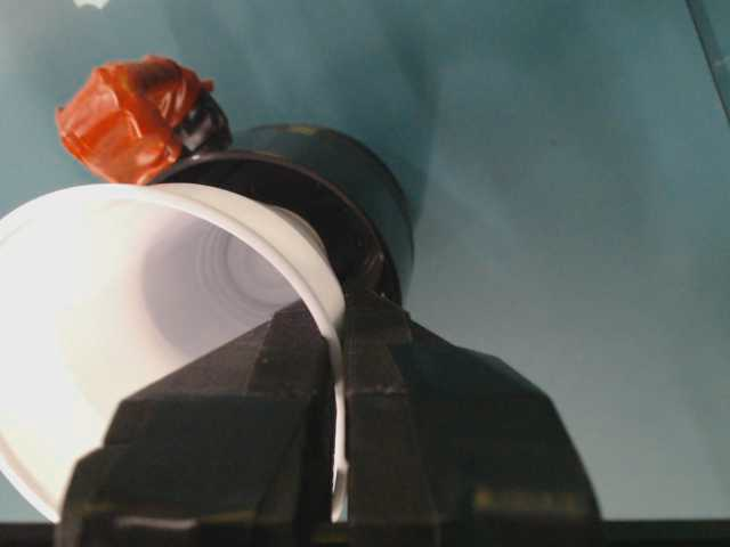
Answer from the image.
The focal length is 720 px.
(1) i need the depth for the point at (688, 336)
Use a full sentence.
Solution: The picture puts the point at (688, 336) at a depth of 9.1 inches.
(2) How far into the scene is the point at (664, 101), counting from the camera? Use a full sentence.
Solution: The z-distance from the camera to the point at (664, 101) is 8.1 inches.
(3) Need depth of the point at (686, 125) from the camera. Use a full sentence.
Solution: From the viewpoint of this photo, the point at (686, 125) is 8.2 inches away.
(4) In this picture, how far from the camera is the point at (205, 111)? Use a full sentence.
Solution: From the lens, the point at (205, 111) is about 7.0 inches away.
